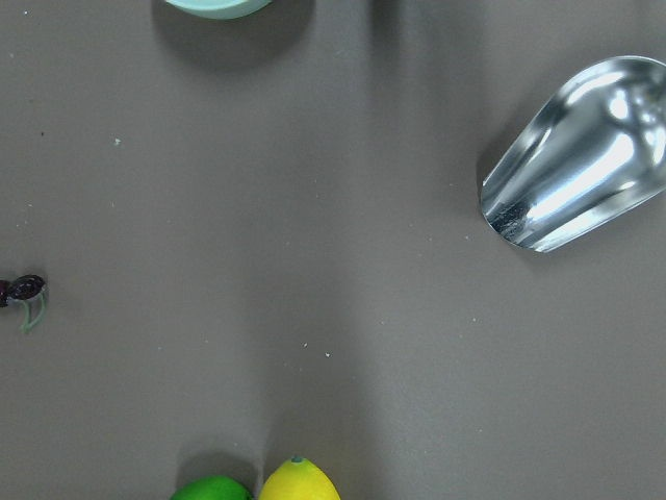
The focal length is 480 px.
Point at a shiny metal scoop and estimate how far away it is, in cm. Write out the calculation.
Position in the image: (586, 161)
Edges: (551, 98), (615, 216)
Span in pixels = √((615 - 551)² + (216 - 98)²) = 134 px
Physical span ≈ 9.4 cm
Depth = focal length · physical span / span in pixels = 480 · 9.4 / 134 = 33.7 cm
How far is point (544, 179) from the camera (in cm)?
34.0
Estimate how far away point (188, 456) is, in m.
0.40
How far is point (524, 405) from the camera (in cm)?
36.7
